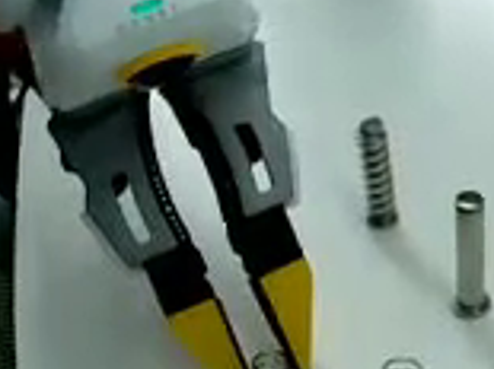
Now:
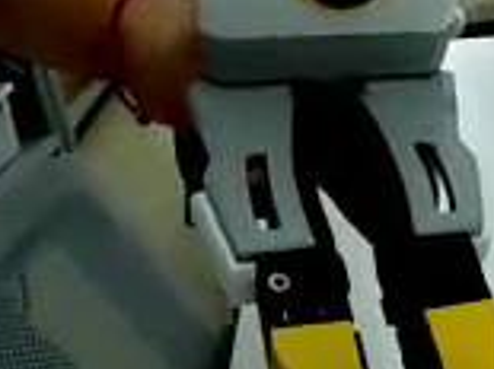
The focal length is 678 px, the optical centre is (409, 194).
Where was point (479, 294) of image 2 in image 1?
moved
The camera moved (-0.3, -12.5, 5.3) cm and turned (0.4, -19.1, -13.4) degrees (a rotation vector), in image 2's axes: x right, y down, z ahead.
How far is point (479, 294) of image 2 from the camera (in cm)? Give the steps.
In image 1: it moved, so can't triangulate
Depth by eye ≈ 17.6 cm
